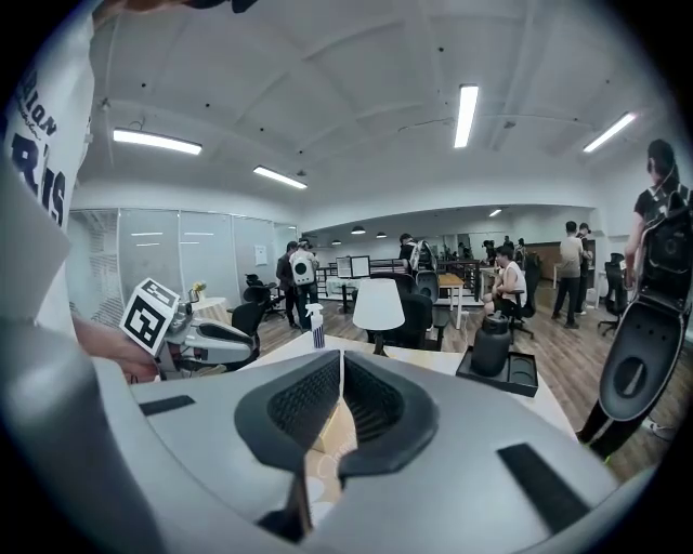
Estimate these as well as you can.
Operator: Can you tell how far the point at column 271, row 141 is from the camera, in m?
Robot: 2.558 metres.
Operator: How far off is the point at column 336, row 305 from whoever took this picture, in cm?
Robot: 425.9 centimetres.
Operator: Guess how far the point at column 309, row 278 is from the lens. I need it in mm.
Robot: 2505 millimetres.
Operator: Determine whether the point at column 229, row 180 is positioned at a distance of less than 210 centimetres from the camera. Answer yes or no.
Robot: No.
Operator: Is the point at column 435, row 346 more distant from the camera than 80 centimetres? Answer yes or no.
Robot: Yes.
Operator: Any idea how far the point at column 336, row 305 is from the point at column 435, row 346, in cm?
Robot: 328.2 centimetres.
